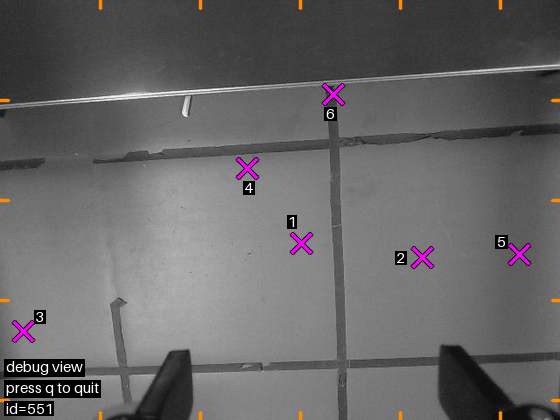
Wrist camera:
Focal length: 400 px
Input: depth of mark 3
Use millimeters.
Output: Close to 459 millimetres.
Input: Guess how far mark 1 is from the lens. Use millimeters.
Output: Looks like 428 millimetres.
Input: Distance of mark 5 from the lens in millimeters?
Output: About 419 millimetres from the camera.
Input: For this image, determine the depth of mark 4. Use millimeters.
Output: Mark 4 sits about 419 millimetres away.
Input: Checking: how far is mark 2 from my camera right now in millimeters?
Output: I'd say 424 millimetres.
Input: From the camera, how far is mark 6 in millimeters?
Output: It's 404 millimetres away.
